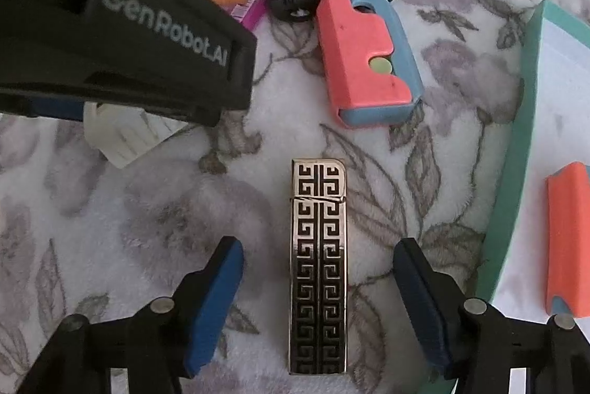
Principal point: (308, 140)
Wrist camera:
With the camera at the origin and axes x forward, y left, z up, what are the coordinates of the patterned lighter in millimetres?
(103, -1, -37)

